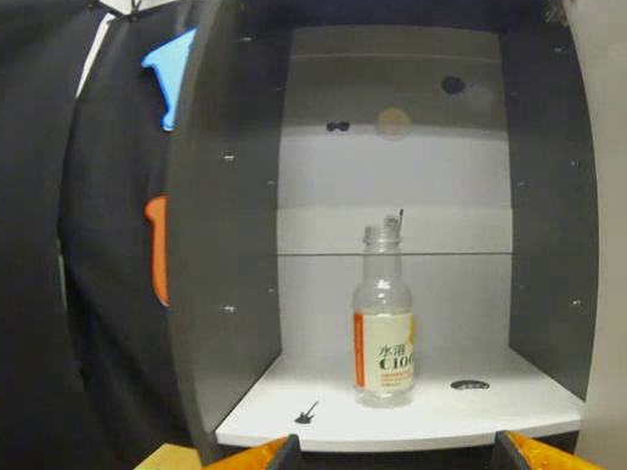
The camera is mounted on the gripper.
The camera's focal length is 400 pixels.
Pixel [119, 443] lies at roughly 80 cm from the camera.
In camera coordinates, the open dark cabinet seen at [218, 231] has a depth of 36 cm.
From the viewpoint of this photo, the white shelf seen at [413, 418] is 30 cm away.
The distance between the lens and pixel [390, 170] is 55 cm.
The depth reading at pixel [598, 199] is 26 cm.
